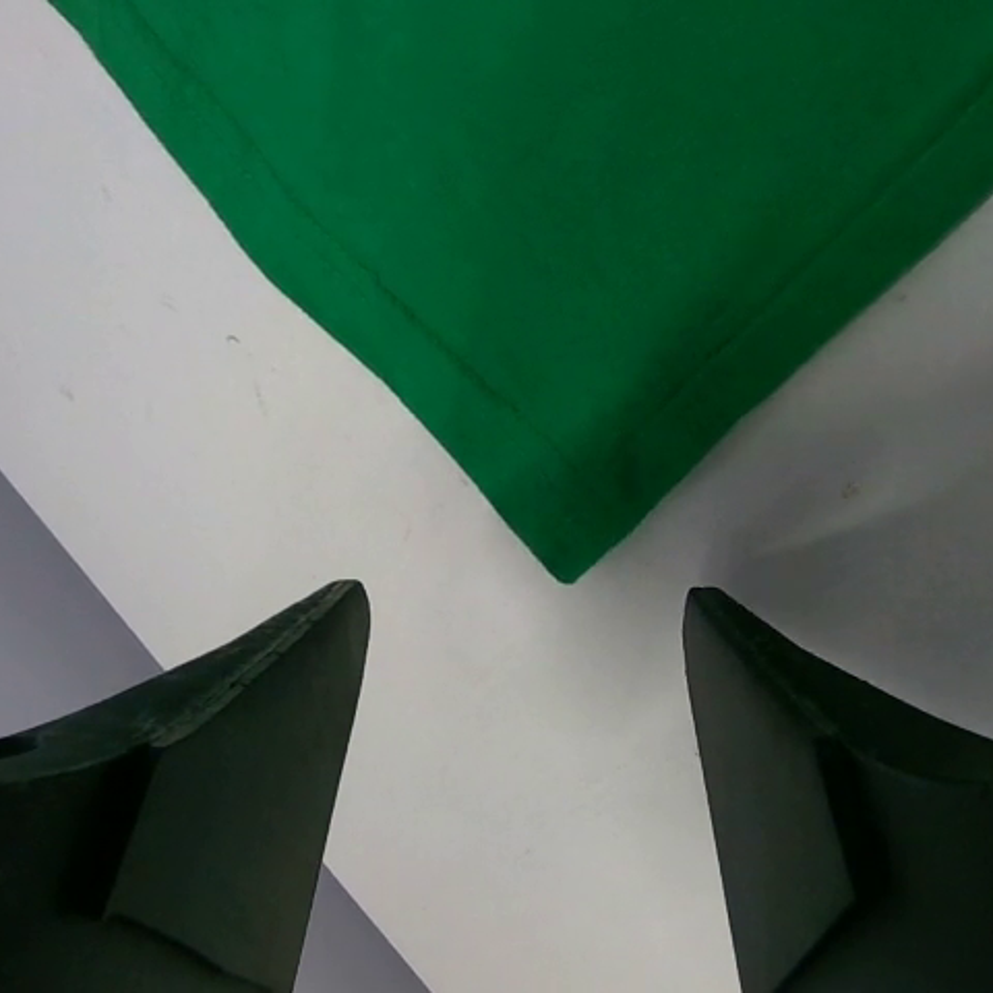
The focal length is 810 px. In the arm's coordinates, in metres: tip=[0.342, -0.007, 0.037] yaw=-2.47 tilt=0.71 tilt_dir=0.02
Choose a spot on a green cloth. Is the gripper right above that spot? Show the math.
Green cloth: at (584, 222)
Spot straight below the gripper: (577, 560)
Error right in the image ~ 0.002 m
Error up in the image ~ 0.066 m
Image right, in the arm's axes = (cos(yaw), sin(yaw)) = (cos(-2.47), sin(-2.47)) = (-0.783, -0.622)
Image up, in the arm's axes = (-sin(yaw), cos(yaw)) = (0.622, -0.783)
Move = error right * image right + error up * image up = 0.002 * (-0.783, -0.622) + 0.066 * (0.622, -0.783) = (0.039, -0.053) m
Target = tip + move = (0.342, -0.007) + (0.039, -0.053) = (0.381, -0.060) m
Length of the move = sqrt(0.039**2 + (-0.053)**2) = 0.066 m
Lined up (within 0.02 m)? 0.066 >= 0.02, so no
